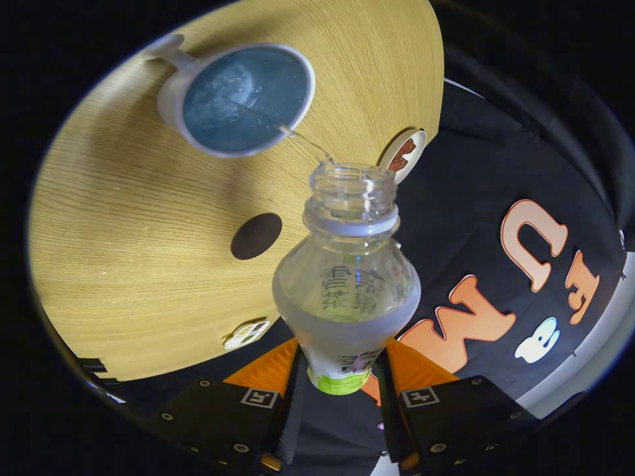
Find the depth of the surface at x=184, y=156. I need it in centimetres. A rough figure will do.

approx. 19cm

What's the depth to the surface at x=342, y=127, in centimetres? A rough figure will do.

approx. 33cm

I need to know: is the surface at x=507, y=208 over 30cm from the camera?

yep

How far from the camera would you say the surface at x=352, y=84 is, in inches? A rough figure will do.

approx. 10in

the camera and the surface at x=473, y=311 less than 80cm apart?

yep

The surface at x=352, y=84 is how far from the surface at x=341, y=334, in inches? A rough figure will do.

approx. 15in

